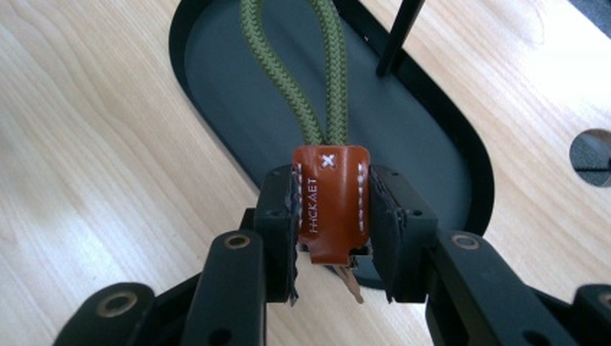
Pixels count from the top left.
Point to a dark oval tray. (216,123)
